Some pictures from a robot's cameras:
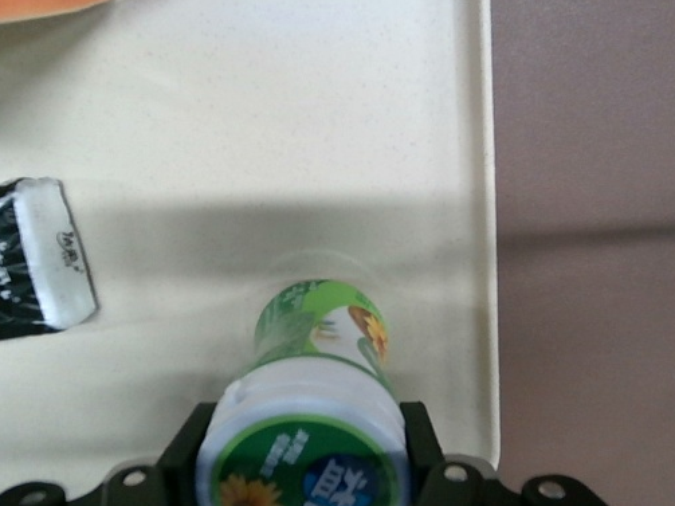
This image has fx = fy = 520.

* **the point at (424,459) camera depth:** 115 mm
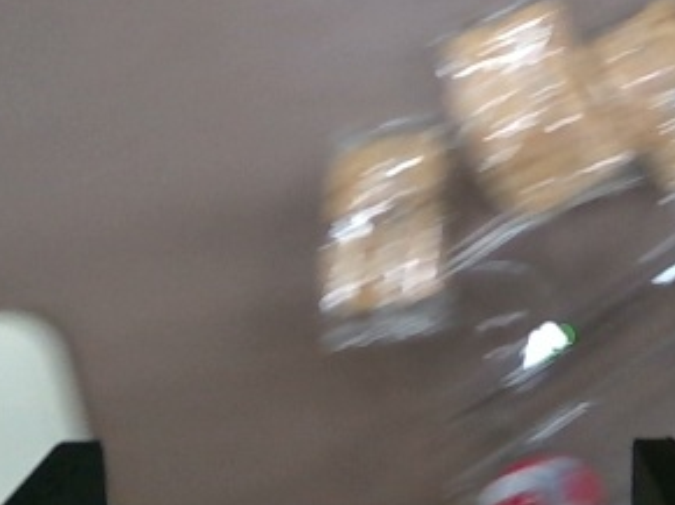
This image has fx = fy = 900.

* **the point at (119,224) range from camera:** 551 mm
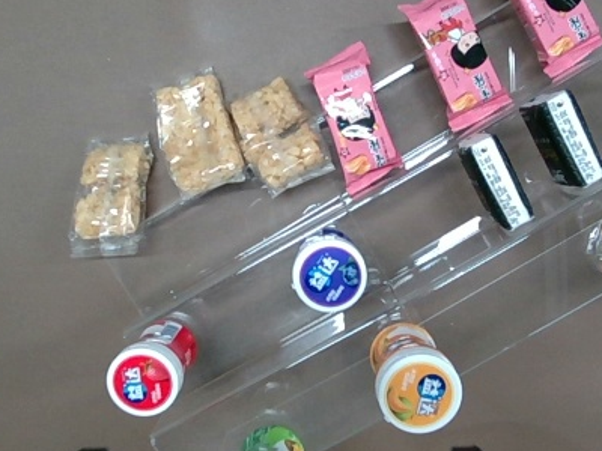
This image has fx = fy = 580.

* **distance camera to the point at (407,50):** 575 mm
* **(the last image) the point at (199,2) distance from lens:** 579 mm
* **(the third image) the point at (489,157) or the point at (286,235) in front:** the point at (489,157)
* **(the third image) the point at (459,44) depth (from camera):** 504 mm
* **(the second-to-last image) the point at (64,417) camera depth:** 579 mm
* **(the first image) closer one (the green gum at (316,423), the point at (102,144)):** the green gum at (316,423)
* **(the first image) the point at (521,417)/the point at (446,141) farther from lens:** the point at (521,417)
